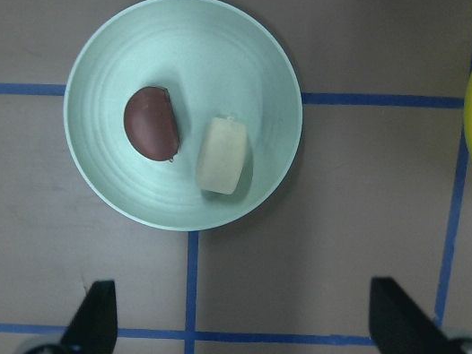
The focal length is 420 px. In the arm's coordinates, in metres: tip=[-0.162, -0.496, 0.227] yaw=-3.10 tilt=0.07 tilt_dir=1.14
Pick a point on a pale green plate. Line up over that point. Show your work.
Pale green plate: pixel (196, 47)
Spot straight below the gripper: (230, 170)
Gap right in the image ≈ -0.029 m
Gap up in the image ≈ 0.103 m
Image right, in the arm's axes = (cos(yaw), sin(yaw)) = (cos(-3.10), sin(-3.10)) = (-0.999, -0.042)
Image up, in the arm's axes = (-sin(yaw), cos(yaw)) = (0.042, -0.999)
Move = gap right × image right + gap up × image up = -0.029 × (-0.999, -0.042) + 0.103 × (0.042, -0.999) = (0.033, -0.102) m
New position = tip + move = (-0.162, -0.496) + (0.033, -0.102) = (-0.129, -0.598) m
Distance to move = √(0.033² + (-0.102)²) = 0.107 m
Lined up before moving (within 0.02 m)? 0.107 ≥ 0.02, so no
